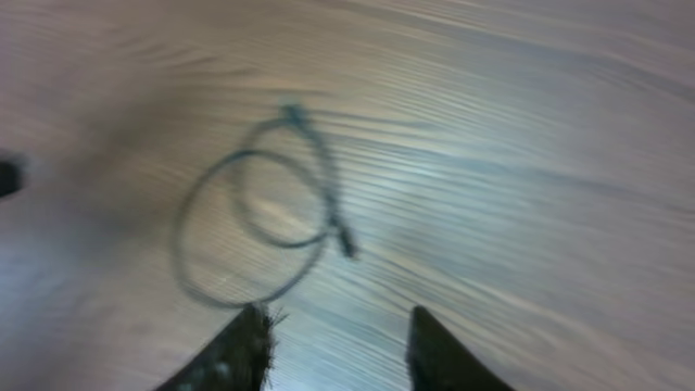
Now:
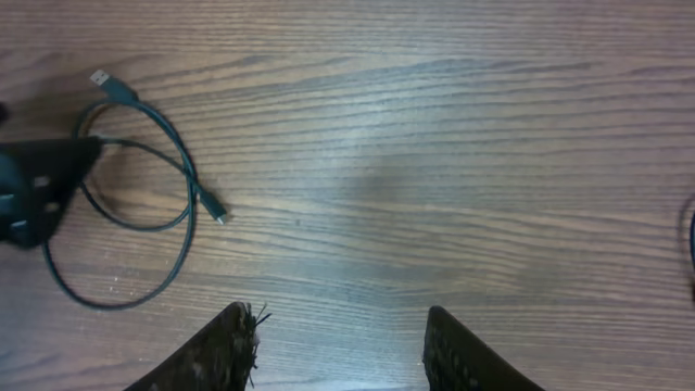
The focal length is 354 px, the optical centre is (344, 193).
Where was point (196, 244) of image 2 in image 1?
[312, 273]
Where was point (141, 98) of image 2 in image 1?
[311, 128]
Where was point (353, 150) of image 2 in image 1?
[493, 236]
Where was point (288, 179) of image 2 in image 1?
[421, 242]
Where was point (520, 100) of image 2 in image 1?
[681, 242]
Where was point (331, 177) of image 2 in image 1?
[464, 254]
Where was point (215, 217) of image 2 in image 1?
[341, 256]
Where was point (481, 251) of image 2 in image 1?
[598, 379]
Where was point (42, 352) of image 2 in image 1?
[136, 321]
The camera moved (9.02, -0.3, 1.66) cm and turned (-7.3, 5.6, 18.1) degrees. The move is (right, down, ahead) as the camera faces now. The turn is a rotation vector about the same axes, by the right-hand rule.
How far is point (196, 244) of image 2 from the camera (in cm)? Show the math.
Same point in image 1: (312, 273)
Lens distortion: small
Corrected for the turn = (312, 273) rotated by (7.3, -5.6, -18.1) degrees = (298, 239)
Parallax in x = 298 - 196 = 102 px
Pixels from centre = 298 - 344 = -46 px
Depth = (focal length · move right - pixels from centre · move ahead) / parallax = (354 · 9.02 - (-46) · 1.66) / 102 = (3193.08 - (-76.36)) / 102 = 3269.44 / 102 = 32.1 cm
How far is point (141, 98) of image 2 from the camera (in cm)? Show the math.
Same point in image 1: (311, 128)
Lens distortion: small
Corrected for the turn = (311, 128) rotated by (7.3, -5.6, -18.1) degrees = (248, 99)
Parallax in x = 248 - 141 = 107 px
Pixels from centre = 248 - 344 = -96 px
Depth = (focal length · move right - pixels from centre · move ahead) / parallax = (354 · 9.02 - (-96) · 1.66) / 107 = (3193.08 - (-159.36)) / 107 = 3352.44 / 107 = 31.3 cm
